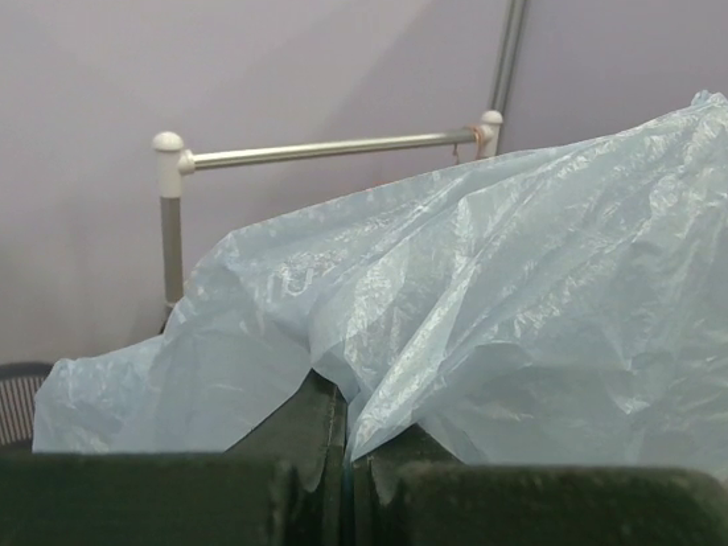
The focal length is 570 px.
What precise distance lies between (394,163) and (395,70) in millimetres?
161

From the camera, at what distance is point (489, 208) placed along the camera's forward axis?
11.3cm

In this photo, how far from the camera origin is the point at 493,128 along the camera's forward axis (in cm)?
83.0

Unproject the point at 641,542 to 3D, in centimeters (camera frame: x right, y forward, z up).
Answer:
(1.5, 3.1, -1.5)

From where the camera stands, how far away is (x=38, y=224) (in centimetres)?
70.9

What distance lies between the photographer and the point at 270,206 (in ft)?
3.043

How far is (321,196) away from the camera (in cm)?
98.4

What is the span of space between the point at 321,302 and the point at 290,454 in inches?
1.66

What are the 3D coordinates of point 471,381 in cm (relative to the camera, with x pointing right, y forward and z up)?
(1.9, 9.9, -1.9)

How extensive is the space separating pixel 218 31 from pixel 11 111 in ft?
0.910

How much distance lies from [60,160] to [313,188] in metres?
0.397

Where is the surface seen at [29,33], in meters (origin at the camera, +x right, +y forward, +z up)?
(-0.372, 0.628, 0.266)

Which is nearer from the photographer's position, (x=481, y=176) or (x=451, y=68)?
(x=481, y=176)

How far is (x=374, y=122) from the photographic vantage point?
99.2 cm

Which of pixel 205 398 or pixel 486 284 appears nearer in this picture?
pixel 486 284

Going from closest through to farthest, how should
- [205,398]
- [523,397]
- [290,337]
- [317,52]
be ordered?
[523,397] < [290,337] < [205,398] < [317,52]

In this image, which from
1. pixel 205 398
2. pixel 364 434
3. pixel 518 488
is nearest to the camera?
pixel 518 488

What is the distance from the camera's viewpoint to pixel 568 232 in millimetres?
110

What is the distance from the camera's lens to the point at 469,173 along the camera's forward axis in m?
0.125

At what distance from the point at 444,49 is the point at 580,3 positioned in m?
0.232

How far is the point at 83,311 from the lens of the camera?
788 mm

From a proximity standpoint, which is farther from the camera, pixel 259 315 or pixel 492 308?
pixel 259 315

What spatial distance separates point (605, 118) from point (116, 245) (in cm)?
80.4
